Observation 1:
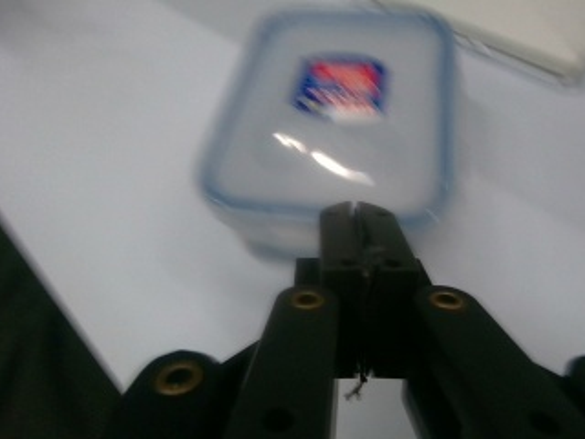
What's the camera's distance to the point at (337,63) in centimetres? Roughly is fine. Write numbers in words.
sixteen centimetres
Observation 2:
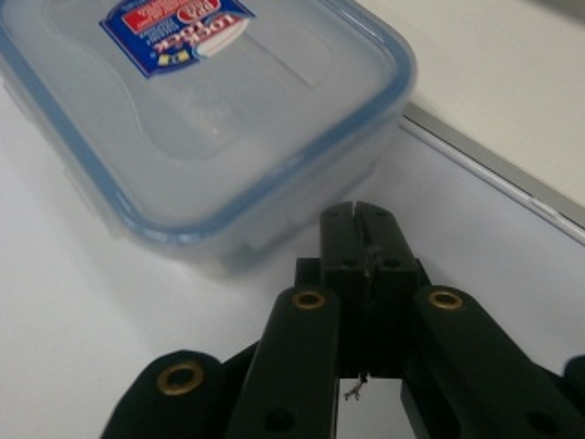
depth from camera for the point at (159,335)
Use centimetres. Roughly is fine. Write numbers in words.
thirteen centimetres
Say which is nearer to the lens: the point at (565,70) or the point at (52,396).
the point at (52,396)
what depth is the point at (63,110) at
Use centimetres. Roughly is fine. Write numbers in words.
eleven centimetres
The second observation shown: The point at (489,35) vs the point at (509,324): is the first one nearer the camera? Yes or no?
no
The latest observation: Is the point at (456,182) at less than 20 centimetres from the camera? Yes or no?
yes
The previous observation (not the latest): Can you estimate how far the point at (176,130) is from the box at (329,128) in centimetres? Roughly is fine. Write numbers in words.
eleven centimetres
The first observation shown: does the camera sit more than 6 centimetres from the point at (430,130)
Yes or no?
yes
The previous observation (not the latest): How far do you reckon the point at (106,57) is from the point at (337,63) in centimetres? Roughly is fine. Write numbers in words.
eighteen centimetres
